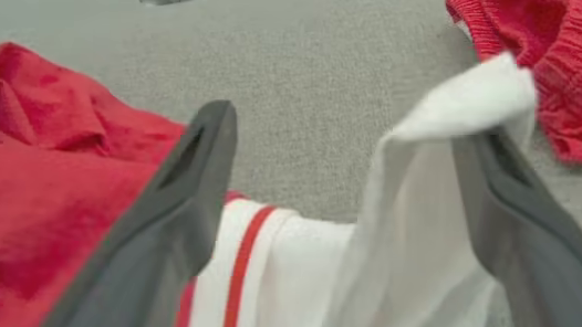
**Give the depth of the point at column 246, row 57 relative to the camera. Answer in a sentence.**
Seen from the camera, the point at column 246, row 57 lies at a depth of 32.7 centimetres.

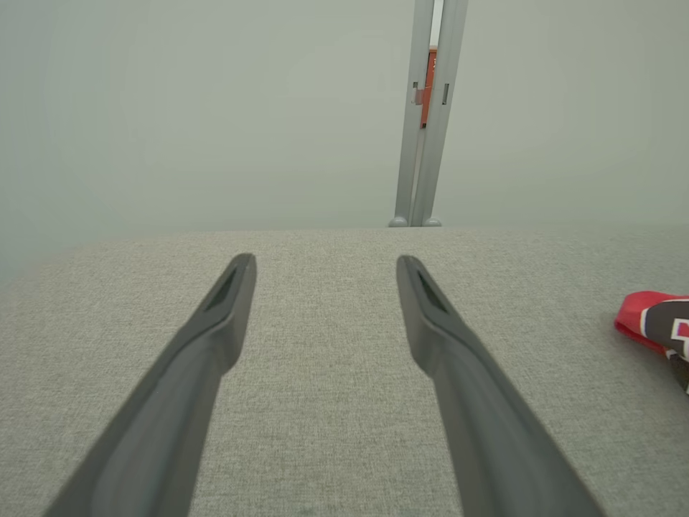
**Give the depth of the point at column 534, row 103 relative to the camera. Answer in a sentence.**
Seen from the camera, the point at column 534, row 103 lies at a depth of 63.7 centimetres.

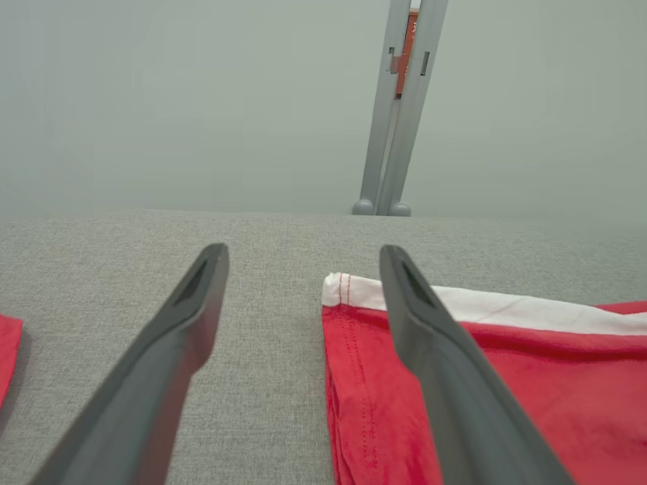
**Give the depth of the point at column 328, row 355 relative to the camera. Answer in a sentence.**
Seen from the camera, the point at column 328, row 355 lies at a depth of 20.9 centimetres.

